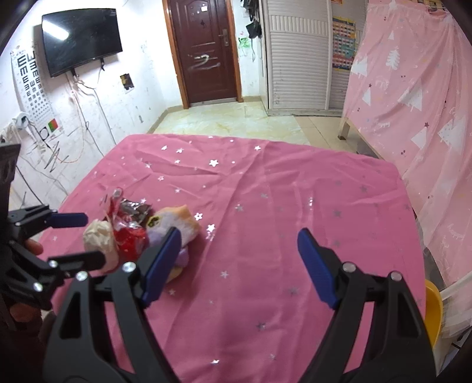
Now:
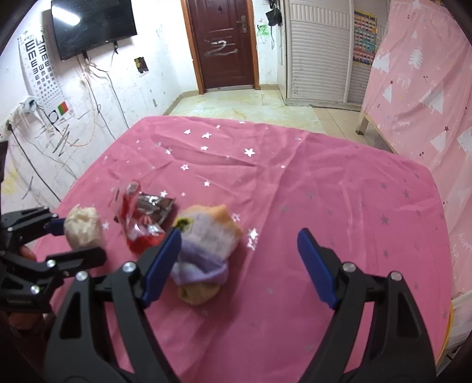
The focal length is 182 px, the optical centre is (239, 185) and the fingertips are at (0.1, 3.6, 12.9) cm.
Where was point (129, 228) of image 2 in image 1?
[115, 223]
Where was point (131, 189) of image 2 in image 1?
[116, 195]
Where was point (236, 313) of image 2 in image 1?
[196, 292]
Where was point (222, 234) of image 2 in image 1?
[183, 227]
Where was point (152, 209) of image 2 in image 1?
[132, 213]
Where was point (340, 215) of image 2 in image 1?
[290, 211]
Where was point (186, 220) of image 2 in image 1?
[157, 218]
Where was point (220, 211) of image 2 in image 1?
[182, 209]
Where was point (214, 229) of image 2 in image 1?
[177, 222]
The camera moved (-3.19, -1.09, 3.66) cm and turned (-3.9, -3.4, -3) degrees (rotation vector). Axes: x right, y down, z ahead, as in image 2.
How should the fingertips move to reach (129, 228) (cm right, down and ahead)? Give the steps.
Match in image 1: (115, 223)
Lens distortion: large, but it mostly cancels out here
With the camera's turn undone = (115, 223) rotated by (3.9, 3.4, 3) degrees = (130, 203)
Shift in y = 203 − 228 = -25 px
Pixels from centre = 203 − 185 = 18 px
Depth = (focal length × move down − pixels from centre × move ahead) / shift = (182 × (-1.09) − 18 × 3.66) / (-25) = (-198.38 − 65.88) / (-25) = -264.26 / (-25) = 10.6 cm
Right of the camera ≈ -7.6 cm
Down from the camera ≈ 3.0 cm
From the fingertips = (right, down, depth) − fingertips = (-7.6, 3.0, 10.6) − (0.1, 3.6, 12.9) = (-7.7, -0.6, -2.3) cm
Is that point where the fingertips would close? no
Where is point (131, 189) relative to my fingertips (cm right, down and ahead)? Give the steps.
Match in image 1: (116, 195)
Lens distortion: too large to triangulate
Depth by eye ≈ 12.7 cm
Right of the camera ≈ -8.6 cm
Down from the camera ≈ 0.3 cm
From the fingertips = (right, down, depth) − fingertips = (-8.6, 0.3, 12.7) − (0.1, 3.6, 12.9) = (-8.7, -3.3, -0.2) cm
Is that point where the fingertips would close? no
